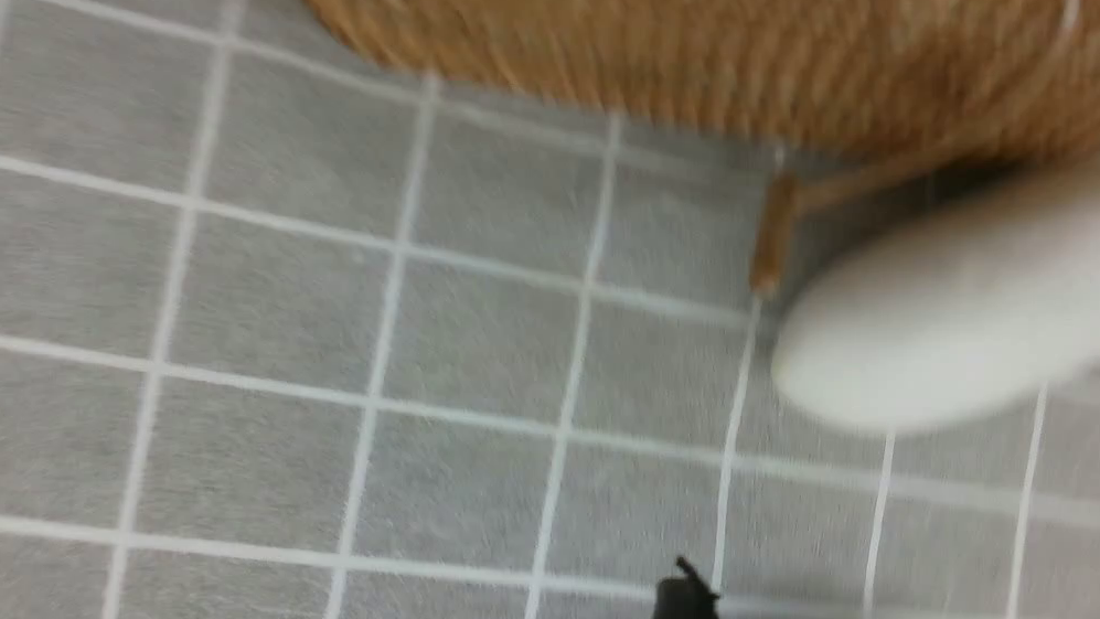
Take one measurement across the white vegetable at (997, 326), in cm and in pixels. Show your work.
Actual span ≈ 5.3 cm
Edges: (945, 209), (1028, 395)
Span in the image = √((1028 - 945)² + (395 - 209)²) = 204 px
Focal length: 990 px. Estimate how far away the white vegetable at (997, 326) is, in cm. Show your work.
Depth = focal length × actual span / span in the image = 990 × 5.3 / 204 = 25.7 cm
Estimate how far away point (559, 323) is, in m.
0.26
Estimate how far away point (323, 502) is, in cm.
24.3
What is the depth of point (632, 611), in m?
0.27
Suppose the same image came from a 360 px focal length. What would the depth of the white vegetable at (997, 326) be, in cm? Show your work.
Depth = focal length × actual span / span in the image = 360 × 5.3 / 204 = 9.4 cm
